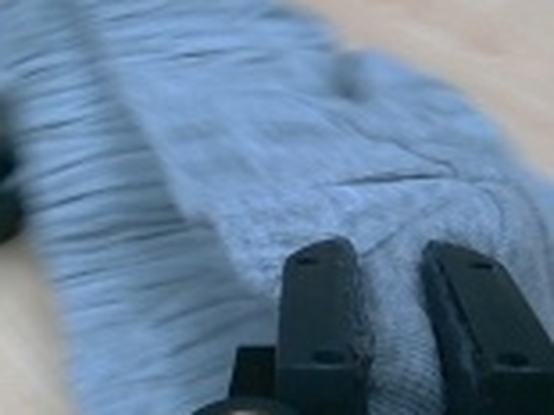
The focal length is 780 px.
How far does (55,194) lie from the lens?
21.4 cm

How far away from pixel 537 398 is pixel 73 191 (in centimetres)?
16.0

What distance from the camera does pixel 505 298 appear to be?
93mm

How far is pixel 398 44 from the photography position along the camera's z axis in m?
0.31

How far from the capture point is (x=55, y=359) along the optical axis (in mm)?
232

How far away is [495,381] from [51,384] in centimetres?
17.8

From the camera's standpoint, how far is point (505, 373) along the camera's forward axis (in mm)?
76

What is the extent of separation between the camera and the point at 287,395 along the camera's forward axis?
0.08 m

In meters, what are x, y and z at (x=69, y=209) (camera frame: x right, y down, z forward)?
(-0.055, 0.001, 0.211)

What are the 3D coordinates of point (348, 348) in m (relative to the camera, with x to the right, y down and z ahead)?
(0.008, 0.015, 0.080)

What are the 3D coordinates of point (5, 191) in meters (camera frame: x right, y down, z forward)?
(-0.084, -0.004, 0.247)

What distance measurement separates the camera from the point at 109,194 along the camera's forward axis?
20.8 cm

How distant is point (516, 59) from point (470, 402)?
0.24 metres

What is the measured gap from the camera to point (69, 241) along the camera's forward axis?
0.21 meters

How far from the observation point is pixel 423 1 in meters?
0.32
